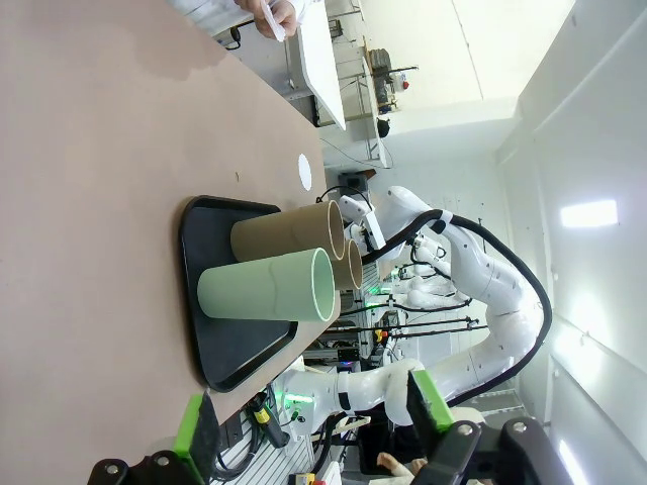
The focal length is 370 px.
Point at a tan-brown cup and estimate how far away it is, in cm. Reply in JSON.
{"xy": [310, 226], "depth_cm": 48.0}
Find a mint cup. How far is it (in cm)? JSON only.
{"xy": [288, 287], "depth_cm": 38.5}
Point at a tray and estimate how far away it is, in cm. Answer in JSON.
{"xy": [229, 348], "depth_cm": 51.4}
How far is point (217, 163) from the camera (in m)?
0.54
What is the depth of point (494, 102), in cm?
397.8
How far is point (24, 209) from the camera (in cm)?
21.6
